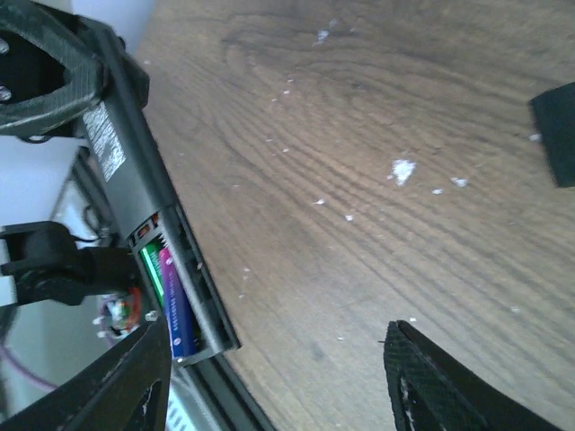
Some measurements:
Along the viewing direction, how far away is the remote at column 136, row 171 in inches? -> 5.6 inches
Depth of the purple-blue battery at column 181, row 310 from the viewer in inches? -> 5.2 inches
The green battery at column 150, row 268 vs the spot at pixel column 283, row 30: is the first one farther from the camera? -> no
